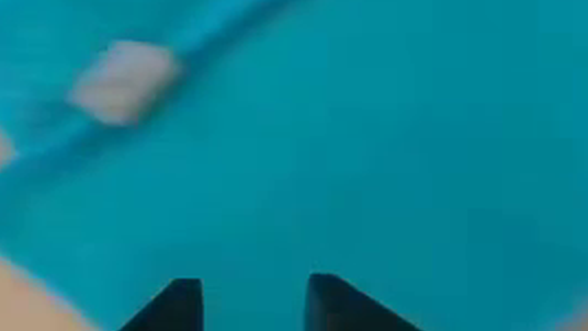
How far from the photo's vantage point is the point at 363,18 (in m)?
0.176

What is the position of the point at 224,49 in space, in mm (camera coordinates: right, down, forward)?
(-18, -29, 178)

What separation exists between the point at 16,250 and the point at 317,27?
0.317ft

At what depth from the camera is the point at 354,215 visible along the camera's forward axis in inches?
6.56

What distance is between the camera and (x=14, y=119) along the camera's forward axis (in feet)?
0.594

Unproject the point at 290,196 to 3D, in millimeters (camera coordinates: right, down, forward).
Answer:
(-1, 7, 168)

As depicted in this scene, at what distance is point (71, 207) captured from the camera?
0.179 meters

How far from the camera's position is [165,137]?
0.580 feet

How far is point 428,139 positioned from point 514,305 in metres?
0.041

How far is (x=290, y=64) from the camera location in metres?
0.176

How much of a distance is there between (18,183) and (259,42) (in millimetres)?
73

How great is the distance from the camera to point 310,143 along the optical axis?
6.65 inches

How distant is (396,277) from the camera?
16.5 cm

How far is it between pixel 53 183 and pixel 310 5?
0.079 m

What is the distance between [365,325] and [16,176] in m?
0.126

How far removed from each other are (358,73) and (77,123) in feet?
0.236

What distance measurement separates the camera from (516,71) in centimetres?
17.3

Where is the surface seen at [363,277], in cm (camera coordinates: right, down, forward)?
(1.5, 2.6, 16.6)
